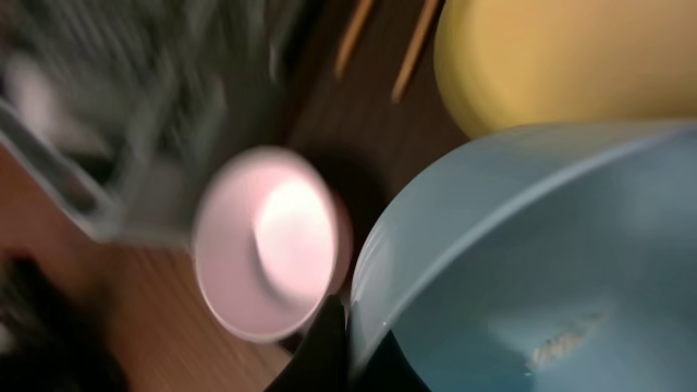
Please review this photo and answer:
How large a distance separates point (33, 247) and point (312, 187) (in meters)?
0.536

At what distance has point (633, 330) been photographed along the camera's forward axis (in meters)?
0.109

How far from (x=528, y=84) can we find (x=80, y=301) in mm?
544

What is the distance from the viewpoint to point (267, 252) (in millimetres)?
299

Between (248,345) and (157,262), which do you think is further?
(157,262)

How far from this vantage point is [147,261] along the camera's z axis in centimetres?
39.1

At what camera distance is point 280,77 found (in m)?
0.296

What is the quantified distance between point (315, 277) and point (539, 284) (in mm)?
189

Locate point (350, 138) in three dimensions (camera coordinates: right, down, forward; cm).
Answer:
(0.4, -4.5, 28.6)

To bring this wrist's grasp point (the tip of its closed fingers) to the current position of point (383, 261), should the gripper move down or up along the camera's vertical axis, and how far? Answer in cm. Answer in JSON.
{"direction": "up", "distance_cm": 1.9}

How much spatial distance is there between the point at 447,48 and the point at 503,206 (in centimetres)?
21.5

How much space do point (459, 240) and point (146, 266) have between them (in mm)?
414

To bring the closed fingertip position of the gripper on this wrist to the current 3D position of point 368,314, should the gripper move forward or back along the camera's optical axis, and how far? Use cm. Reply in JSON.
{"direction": "back", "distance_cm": 2.0}

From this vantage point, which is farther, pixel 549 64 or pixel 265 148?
pixel 265 148

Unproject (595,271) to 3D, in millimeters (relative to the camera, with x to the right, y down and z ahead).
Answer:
(78, 24, 109)

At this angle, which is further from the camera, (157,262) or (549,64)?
(157,262)

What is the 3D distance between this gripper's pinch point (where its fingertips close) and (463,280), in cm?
3.9

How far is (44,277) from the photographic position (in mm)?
492

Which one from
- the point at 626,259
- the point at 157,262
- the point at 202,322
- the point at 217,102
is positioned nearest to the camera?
the point at 626,259

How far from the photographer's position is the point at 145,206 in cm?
25.1

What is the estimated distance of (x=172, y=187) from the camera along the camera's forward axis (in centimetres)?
26.1

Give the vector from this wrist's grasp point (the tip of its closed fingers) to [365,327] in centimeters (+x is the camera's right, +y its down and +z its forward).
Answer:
(0.4, -0.7, -2.1)

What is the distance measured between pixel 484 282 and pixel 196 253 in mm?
225

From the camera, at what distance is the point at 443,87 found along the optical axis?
25.0 cm

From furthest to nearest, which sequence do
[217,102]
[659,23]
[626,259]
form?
[217,102] > [659,23] > [626,259]

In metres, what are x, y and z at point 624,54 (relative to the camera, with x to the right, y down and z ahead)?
(0.162, -0.081, 0.203)

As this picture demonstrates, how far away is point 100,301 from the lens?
421mm
